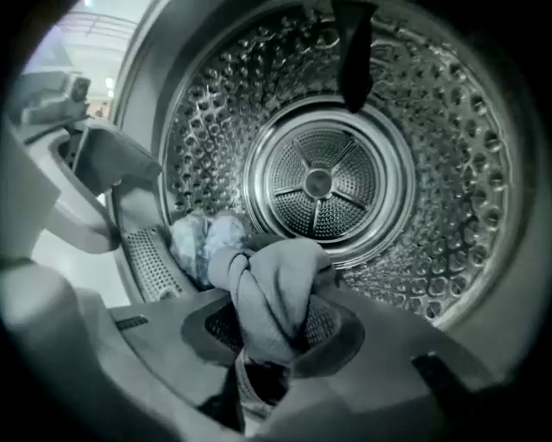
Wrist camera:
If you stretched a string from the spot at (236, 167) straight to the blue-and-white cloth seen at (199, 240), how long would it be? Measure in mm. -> 336 millimeters
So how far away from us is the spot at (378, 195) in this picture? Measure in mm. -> 338 millimeters
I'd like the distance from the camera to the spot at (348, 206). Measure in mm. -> 392 millimeters
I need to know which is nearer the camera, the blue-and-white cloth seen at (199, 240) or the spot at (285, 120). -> the blue-and-white cloth seen at (199, 240)
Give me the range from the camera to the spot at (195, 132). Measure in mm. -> 267 millimeters
